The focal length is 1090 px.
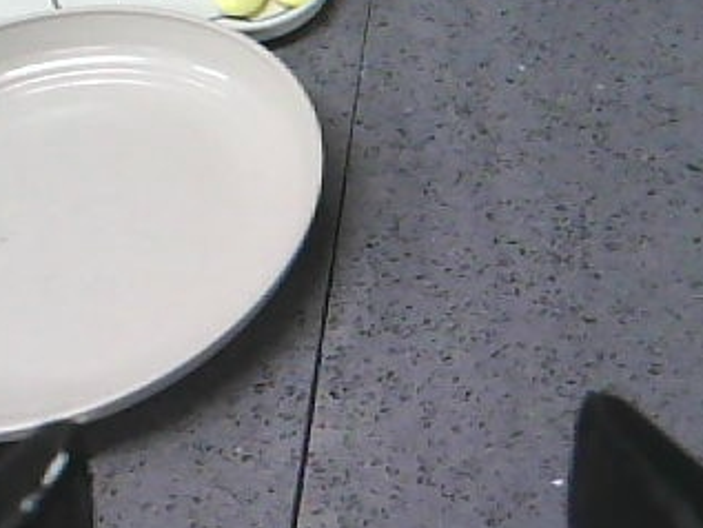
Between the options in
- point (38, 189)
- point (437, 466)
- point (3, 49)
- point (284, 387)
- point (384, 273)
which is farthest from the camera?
point (3, 49)

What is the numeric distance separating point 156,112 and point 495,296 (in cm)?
15.7

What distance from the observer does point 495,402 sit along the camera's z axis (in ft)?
1.090

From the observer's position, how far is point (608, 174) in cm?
38.9

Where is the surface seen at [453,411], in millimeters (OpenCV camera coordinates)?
(30, 44, 332)

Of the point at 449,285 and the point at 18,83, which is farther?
the point at 18,83

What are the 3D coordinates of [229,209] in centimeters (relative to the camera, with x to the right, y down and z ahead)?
(-4.4, -1.9, 38.8)

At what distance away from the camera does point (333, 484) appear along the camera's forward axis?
31.9 centimetres

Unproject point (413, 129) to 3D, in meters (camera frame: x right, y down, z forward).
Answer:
(0.024, -0.051, 0.413)

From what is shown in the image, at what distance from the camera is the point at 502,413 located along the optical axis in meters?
0.330

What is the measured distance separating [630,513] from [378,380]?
0.802ft

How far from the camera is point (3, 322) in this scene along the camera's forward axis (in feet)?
1.204

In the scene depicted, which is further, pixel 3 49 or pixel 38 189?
pixel 3 49

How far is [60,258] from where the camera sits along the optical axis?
1.257ft

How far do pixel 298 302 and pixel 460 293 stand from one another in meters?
0.054

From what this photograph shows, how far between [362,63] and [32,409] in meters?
0.192

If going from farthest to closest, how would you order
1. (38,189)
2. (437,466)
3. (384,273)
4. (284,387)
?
1. (38,189)
2. (384,273)
3. (284,387)
4. (437,466)

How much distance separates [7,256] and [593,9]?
253 millimetres

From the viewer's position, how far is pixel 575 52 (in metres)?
0.433

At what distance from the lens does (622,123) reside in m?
0.406

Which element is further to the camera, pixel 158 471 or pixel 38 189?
pixel 38 189

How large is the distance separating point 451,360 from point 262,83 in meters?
0.132

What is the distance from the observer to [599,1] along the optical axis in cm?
45.4
